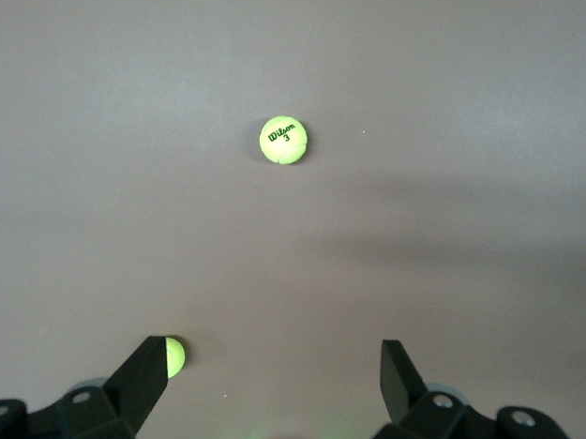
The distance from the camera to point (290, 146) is 51 cm.
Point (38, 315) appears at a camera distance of 65 cm.
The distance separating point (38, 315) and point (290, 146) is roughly 55 cm.
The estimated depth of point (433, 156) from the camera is 56 cm.
